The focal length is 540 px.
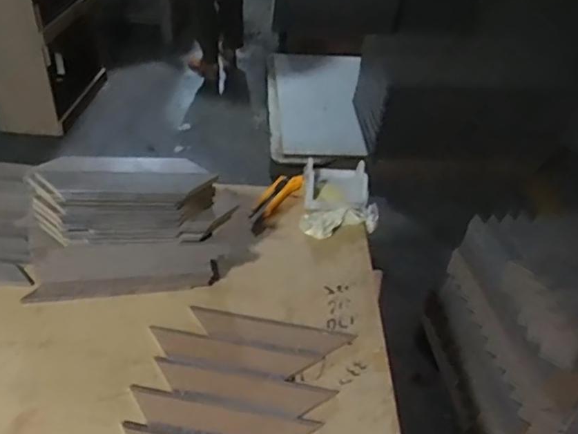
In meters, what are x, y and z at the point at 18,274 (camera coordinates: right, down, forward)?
(-0.388, 0.082, 0.762)

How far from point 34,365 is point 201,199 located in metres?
0.289

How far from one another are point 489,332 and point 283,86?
66.15 inches

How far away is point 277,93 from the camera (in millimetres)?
2593

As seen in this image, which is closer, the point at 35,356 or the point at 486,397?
the point at 35,356

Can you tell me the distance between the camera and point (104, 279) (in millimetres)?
728

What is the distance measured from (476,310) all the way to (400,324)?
1.014ft

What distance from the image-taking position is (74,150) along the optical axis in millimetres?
2526

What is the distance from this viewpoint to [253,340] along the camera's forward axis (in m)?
0.703

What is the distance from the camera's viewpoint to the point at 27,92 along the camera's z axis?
227.0 centimetres

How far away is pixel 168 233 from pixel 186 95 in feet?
6.756

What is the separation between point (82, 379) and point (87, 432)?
0.071 meters

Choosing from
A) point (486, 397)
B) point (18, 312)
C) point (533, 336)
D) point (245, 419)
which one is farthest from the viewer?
point (486, 397)

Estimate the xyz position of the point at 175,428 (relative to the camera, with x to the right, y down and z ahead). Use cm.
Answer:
(-12.6, 23.4, 59.9)

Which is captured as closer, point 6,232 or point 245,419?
point 245,419

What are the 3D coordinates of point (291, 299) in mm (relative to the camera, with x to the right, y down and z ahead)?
(3, 119, 779)

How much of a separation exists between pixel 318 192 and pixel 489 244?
69.4 cm

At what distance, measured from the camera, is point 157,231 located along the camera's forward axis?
2.272ft

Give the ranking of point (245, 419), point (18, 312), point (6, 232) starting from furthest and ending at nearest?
point (6, 232) → point (18, 312) → point (245, 419)

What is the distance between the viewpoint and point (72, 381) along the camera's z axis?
64.0 cm

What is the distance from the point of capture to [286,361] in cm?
67.6

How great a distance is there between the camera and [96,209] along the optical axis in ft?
2.176

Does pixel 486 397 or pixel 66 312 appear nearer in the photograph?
pixel 66 312
